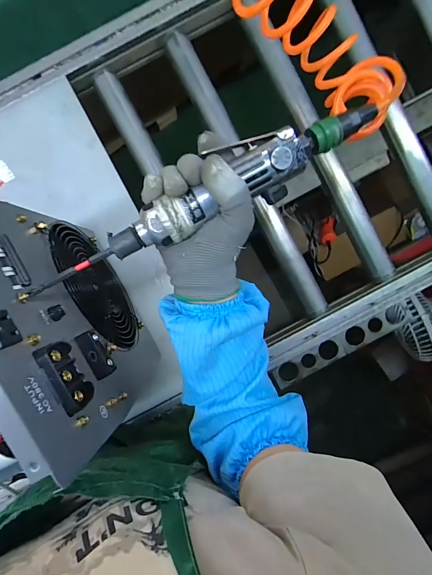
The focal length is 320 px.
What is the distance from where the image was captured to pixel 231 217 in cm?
25.0

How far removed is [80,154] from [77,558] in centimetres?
57.0

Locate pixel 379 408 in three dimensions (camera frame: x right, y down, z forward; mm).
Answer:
(632, 470, 1226)

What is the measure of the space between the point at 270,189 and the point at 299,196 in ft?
1.916

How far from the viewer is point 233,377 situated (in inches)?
11.69

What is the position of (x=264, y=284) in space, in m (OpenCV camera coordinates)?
(0.180, -0.010, 1.186)

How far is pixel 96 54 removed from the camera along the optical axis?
56.0cm

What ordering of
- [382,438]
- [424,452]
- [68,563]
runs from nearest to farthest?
[68,563] → [424,452] → [382,438]

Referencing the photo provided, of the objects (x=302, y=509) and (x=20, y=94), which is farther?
(x=20, y=94)

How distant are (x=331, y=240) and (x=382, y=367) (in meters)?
0.536

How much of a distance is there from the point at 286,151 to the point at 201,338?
16.8cm

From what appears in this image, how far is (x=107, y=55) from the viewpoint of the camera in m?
0.567

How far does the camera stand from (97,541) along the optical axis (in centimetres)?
20.7

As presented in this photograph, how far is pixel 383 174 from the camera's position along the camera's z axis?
3.472 ft

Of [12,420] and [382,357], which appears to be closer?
[12,420]

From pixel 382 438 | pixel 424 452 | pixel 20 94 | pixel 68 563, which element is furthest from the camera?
pixel 382 438

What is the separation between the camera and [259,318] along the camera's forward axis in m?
0.294

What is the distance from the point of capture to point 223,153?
10.82 inches

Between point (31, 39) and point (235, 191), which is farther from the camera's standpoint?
point (31, 39)

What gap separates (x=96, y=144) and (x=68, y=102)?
3.39 inches

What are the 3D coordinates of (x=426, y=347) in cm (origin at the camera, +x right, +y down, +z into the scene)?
(50.0, 14.3, 75.2)

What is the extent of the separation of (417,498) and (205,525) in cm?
130.1

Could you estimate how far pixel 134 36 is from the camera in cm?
56.1
